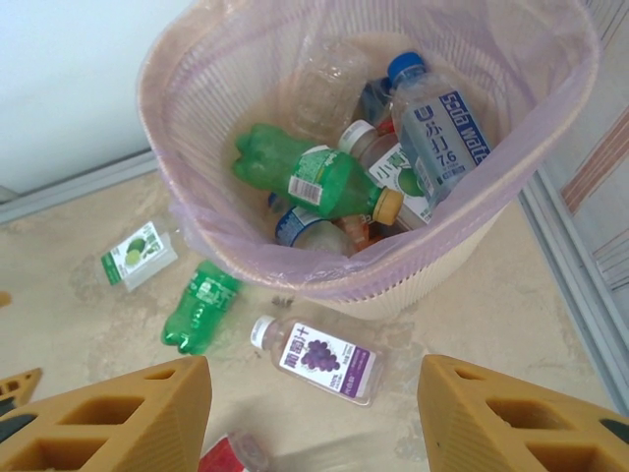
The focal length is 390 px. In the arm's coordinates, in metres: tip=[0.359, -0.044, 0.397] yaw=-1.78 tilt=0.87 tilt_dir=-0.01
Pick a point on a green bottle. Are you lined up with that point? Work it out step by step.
Green bottle: pixel (321, 179)
Where the gripper would land if lowered vertically: (394, 386)
Offset right in the image ≈ -0.039 m
Offset up in the image ≈ 0.161 m
Image right, in the arm's axes = (cos(yaw), sin(yaw)) = (cos(-1.78), sin(-1.78)) = (-0.208, -0.978)
Image up, in the arm's axes = (-sin(yaw), cos(yaw)) = (0.978, -0.208)
Move = offset right × image right + offset up × image up = -0.039 × (-0.208, -0.978) + 0.161 × (0.978, -0.208) = (0.166, 0.005) m
Target = tip + move = (0.359, -0.044) + (0.166, 0.005) = (0.525, -0.039) m
Distance to move = √(0.166² + 0.005²) = 0.166 m
Lined up (within 0.02 m)? 0.166 ≥ 0.02, so no
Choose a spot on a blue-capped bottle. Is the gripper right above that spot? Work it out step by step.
Blue-capped bottle: pixel (437, 128)
Where the gripper would land if lowered vertically: (394, 386)
Offset right in the image ≈ 0.058 m
Offset up in the image ≈ 0.189 m
Image right, in the arm's axes = (cos(yaw), sin(yaw)) = (cos(-1.78), sin(-1.78)) = (-0.208, -0.978)
Image up, in the arm's axes = (-sin(yaw), cos(yaw)) = (0.978, -0.208)
Move = offset right × image right + offset up × image up = 0.058 × (-0.208, -0.978) + 0.189 × (0.978, -0.208) = (0.173, -0.096) m
Target = tip + move = (0.359, -0.044) + (0.173, -0.096) = (0.532, -0.140) m
Distance to move = √(0.173² + (-0.096)²) = 0.198 m
Lined up (within 0.02 m)? 0.198 ≥ 0.02, so no
